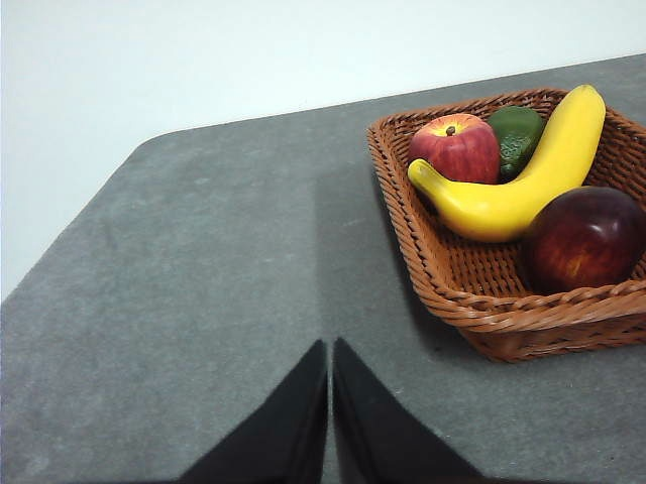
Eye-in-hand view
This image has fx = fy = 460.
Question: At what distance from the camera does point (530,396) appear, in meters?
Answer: About 0.235 meters

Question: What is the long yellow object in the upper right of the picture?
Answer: A banana

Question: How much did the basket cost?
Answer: Can't tell from the photo

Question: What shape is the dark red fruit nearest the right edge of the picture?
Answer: Round

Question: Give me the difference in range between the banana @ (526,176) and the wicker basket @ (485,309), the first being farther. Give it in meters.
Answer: About 0.112 meters

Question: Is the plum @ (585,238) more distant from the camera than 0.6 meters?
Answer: No

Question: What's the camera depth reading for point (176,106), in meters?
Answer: About 0.684 meters

